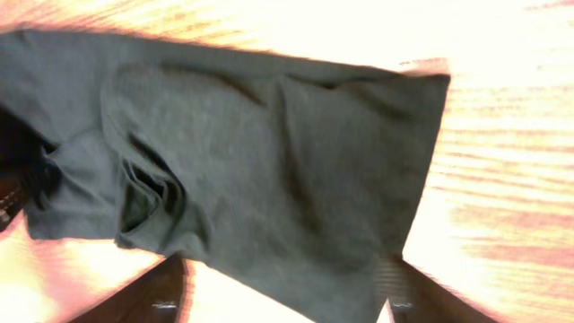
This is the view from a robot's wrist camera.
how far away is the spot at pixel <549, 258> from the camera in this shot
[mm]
168 millimeters
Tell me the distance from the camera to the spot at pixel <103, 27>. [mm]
225 millimeters
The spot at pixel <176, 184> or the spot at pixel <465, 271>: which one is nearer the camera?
the spot at pixel <465, 271>
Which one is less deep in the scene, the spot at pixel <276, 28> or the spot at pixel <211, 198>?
the spot at pixel <276, 28>
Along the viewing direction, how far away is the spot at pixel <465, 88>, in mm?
154 millimeters
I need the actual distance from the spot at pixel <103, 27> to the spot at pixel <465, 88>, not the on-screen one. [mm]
257 millimeters
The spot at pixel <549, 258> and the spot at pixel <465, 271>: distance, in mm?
44 millimeters
